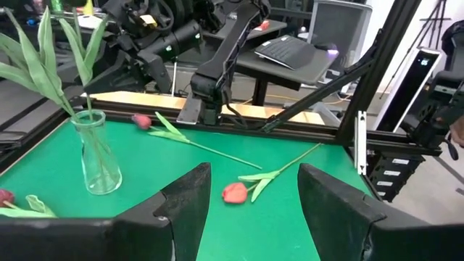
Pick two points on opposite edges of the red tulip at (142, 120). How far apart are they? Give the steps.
True size ≈ 4.6 cm
Edge pixels: (136, 114), (149, 127)
Apparent size = √((149 - 136)² + (127 - 114)²) = 18 px
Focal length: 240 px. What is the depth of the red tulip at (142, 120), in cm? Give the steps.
Distance = focal length · true size / apparent size = 240 · 4.6 / 18 = 61.3 cm
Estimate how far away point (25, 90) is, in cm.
228.4
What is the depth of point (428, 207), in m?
1.599
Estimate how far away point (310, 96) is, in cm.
56.0
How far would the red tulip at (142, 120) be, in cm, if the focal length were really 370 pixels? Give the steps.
Distance = focal length · true size / apparent size = 370 · 4.6 / 18 = 94.6 cm
